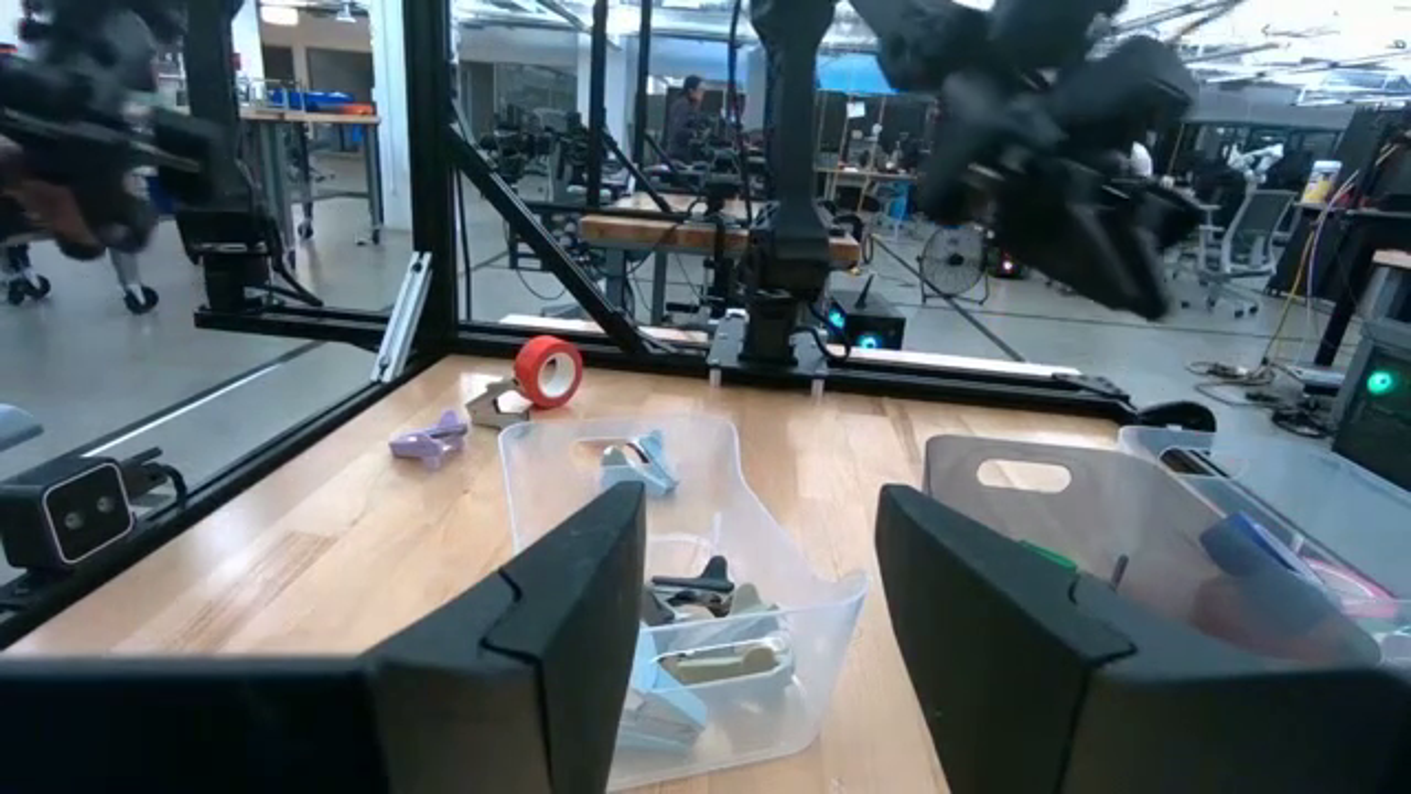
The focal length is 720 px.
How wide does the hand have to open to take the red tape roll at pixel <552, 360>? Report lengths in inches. roughly 2.5 in
